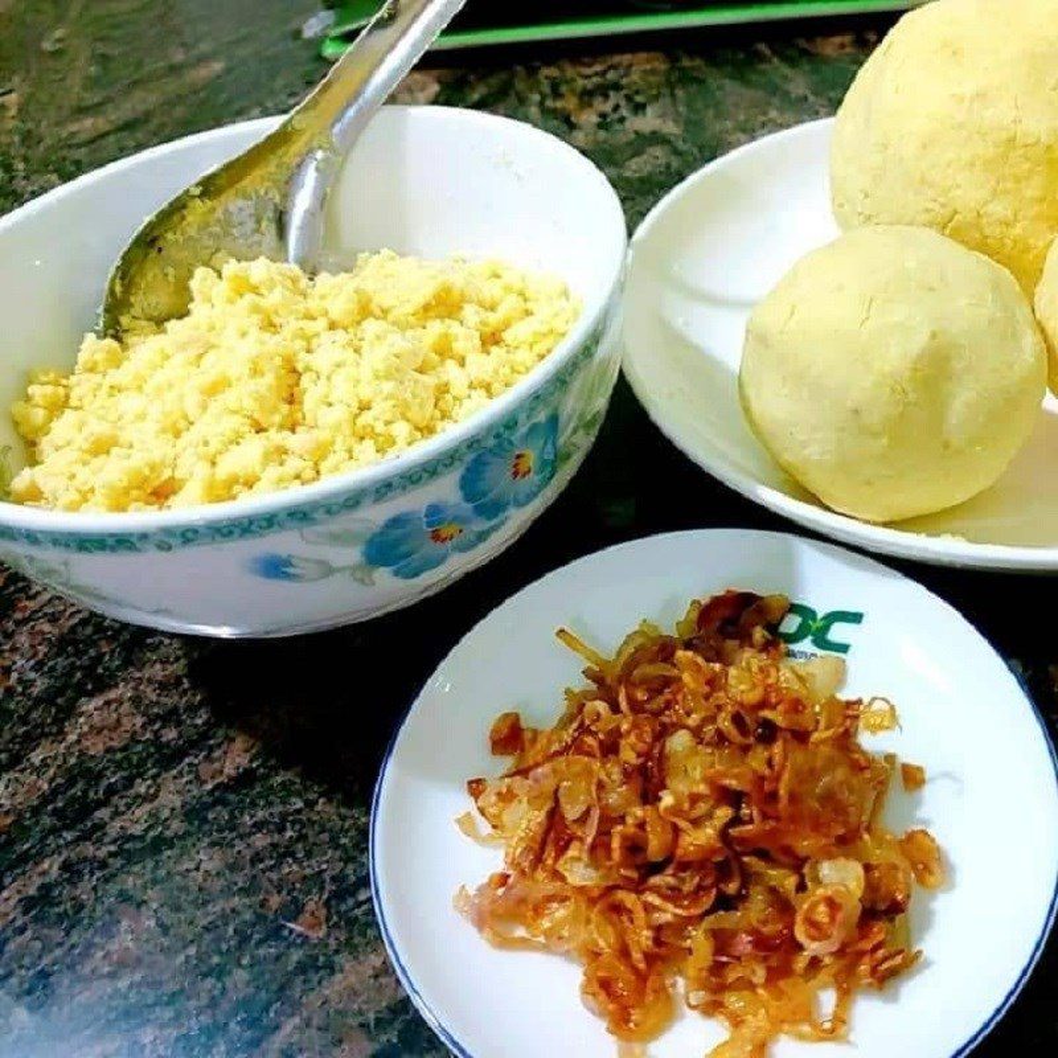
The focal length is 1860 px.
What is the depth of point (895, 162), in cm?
42.0
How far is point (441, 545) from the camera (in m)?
0.360
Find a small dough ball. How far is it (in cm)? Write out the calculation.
Location: (893, 372)
Edge pixels: (742, 390), (1044, 356)
Apparent span = sqrt((1044 - 742)^2 + (390 - 356)^2) = 304 px
Physical span ≈ 6.3 cm
Distance from the camera = focal length * physical span / apparent span = 1860 * 6.3 / 304 = 38.5 cm
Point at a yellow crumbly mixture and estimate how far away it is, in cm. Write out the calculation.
Location: (281, 378)
Edge pixels: (15, 478), (574, 299)
Apparent span = sqrt((574 - 15)^2 + (478 - 299)^2) = 587 px
Physical span ≈ 12.1 cm
Distance from the camera = focal length * physical span / apparent span = 1860 * 12.1 / 587 = 38.3 cm
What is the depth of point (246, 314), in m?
0.392
